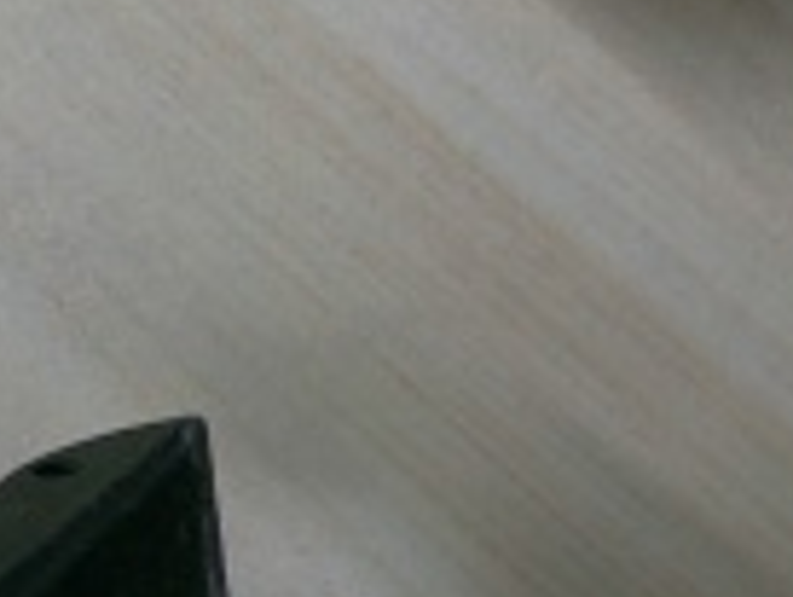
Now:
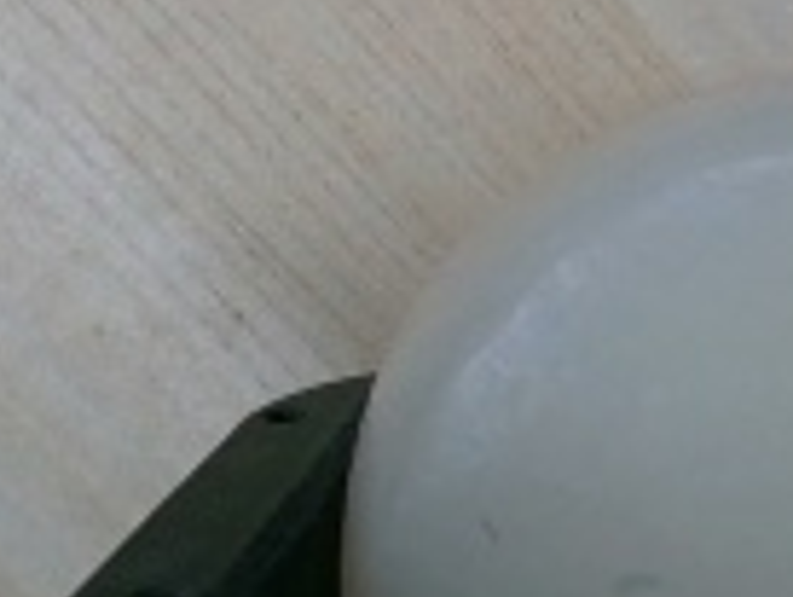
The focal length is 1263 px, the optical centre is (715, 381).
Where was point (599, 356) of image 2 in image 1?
out of view
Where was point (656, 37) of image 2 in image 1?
out of view
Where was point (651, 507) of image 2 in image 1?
out of view
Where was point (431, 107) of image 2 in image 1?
out of view
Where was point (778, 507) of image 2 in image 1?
out of view
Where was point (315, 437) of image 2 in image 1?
on the gripper
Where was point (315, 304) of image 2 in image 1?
out of view
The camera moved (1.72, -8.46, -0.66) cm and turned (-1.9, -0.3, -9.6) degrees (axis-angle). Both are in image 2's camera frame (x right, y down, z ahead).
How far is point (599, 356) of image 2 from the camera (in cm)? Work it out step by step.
Match in image 1: out of view, so can't triangulate
Estimated depth ≈ 6.4 cm
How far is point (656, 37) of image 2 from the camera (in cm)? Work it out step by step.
Match in image 1: out of view, so can't triangulate
Estimated depth ≈ 11.9 cm
